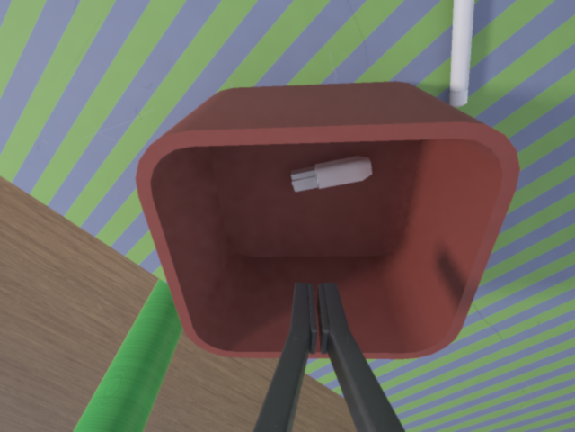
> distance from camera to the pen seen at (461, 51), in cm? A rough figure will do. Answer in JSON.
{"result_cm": 15}
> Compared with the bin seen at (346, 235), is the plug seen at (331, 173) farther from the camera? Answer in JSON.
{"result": false}
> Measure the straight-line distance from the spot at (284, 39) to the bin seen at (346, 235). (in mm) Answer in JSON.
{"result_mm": 129}
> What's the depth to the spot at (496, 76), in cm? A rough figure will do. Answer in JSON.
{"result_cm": 17}
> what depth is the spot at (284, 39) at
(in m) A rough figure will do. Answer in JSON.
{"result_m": 0.16}
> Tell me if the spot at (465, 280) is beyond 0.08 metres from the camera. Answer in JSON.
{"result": true}
